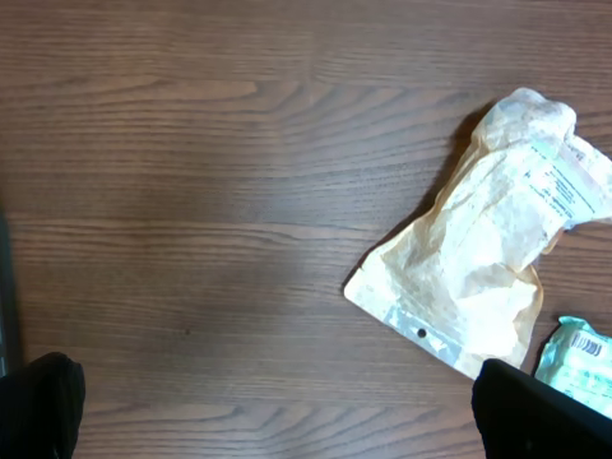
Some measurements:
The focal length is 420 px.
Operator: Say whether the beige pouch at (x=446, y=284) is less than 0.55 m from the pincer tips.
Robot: yes
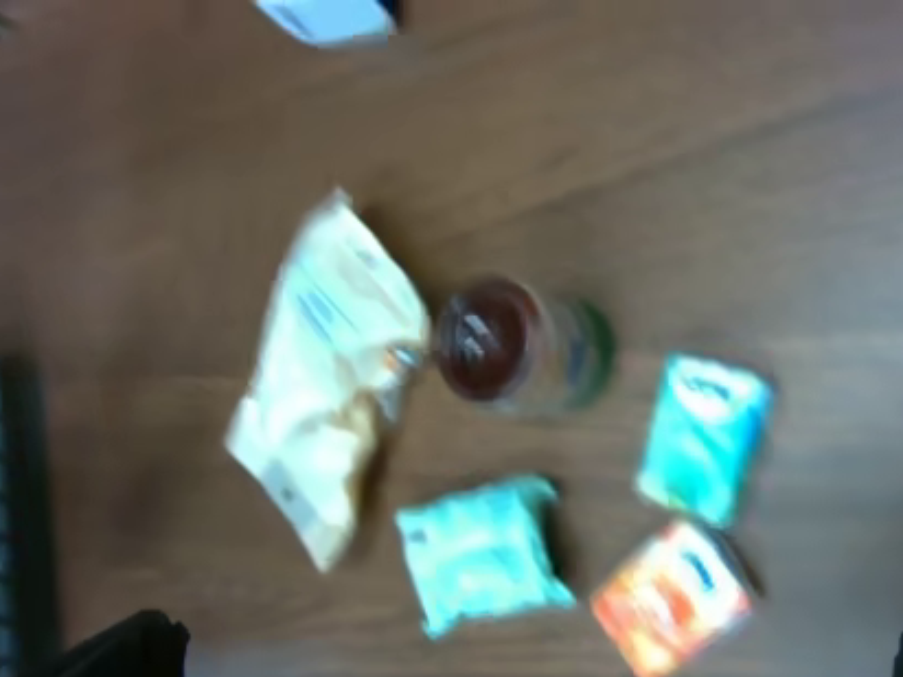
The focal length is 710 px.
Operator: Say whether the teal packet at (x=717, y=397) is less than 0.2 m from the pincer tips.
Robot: no
